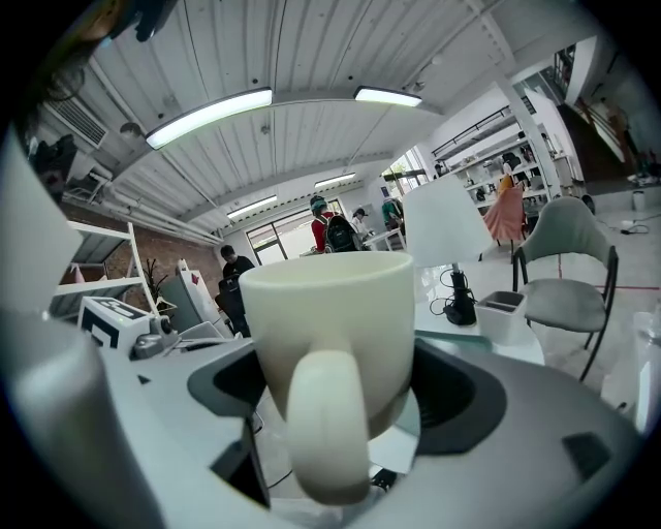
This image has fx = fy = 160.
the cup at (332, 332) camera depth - 4.5 centimetres
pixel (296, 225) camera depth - 450.5 centimetres
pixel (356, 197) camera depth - 480.8 centimetres
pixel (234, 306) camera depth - 174.0 centimetres
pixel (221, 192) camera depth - 257.3 centimetres
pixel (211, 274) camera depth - 340.5 centimetres
